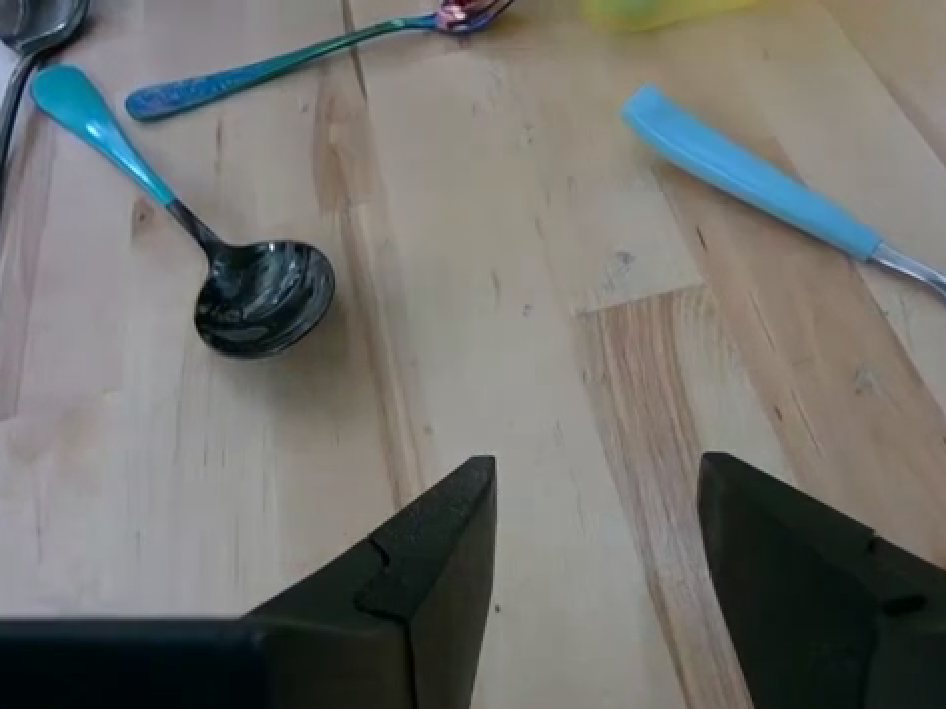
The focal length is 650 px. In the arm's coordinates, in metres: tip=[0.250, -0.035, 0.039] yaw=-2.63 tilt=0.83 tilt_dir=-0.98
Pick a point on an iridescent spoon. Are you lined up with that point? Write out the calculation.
Iridescent spoon: pixel (159, 101)
Going straight down, the gripper lands at: (603, 550)
Offset right in the picture ≈ -0.161 m
Offset up in the picture ≈ 0.171 m
Picture right, in the arm's axes = (cos(yaw), sin(yaw)) = (cos(-2.63), sin(-2.63)) = (-0.872, -0.490)
Picture up, in the arm's axes = (-sin(yaw), cos(yaw)) = (0.490, -0.872)
Move = offset right · picture right + offset up · picture up = -0.161 · (-0.872, -0.490) + 0.171 · (0.490, -0.872) = (0.224, -0.070) m
Goal = tip + move = (0.250, -0.035) + (0.224, -0.070) = (0.474, -0.105) m
Length of the move = √(0.224² + (-0.070)²) = 0.235 m
Lined up (within 0.02 m)? 0.235 ≥ 0.02, so no
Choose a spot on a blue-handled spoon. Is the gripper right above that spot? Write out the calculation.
Blue-handled spoon: pixel (265, 297)
Going straight down, the gripper lands at: (603, 550)
Offset right in the picture ≈ -0.091 m
Offset up in the picture ≈ 0.068 m
Picture right, in the arm's axes = (cos(yaw), sin(yaw)) = (cos(-2.63), sin(-2.63)) = (-0.872, -0.490)
Picture up, in the arm's axes = (-sin(yaw), cos(yaw)) = (0.490, -0.872)
Move = offset right · picture right + offset up · picture up = -0.091 · (-0.872, -0.490) + 0.068 · (0.490, -0.872) = (0.113, -0.015) m
Goal = tip + move = (0.250, -0.035) + (0.113, -0.015) = (0.363, -0.050) m
Length of the move = √(0.113² + (-0.015)²) = 0.114 m
Lined up (within 0.02 m)? 0.114 ≥ 0.02, so no
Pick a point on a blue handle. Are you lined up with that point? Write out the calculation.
Blue handle: pixel (676, 133)
Going straight down, the gripper lands at: (603, 550)
Offset right in the picture ≈ 0.029 m
Offset up in the picture ≈ 0.124 m
Picture right, in the arm's axes = (cos(yaw), sin(yaw)) = (cos(-2.63), sin(-2.63)) = (-0.872, -0.490)
Picture up, in the arm's axes = (-sin(yaw), cos(yaw)) = (0.490, -0.872)
Move = offset right · picture right + offset up · picture up = 0.029 · (-0.872, -0.490) + 0.124 · (0.490, -0.872) = (0.035, -0.122) m
Goal = tip + move = (0.250, -0.035) + (0.035, -0.122) = (0.285, -0.157) m
Length of the move = √(0.035² + (-0.122)²) = 0.127 m
Lined up (within 0.02 m)? 0.127 ≥ 0.02, so no
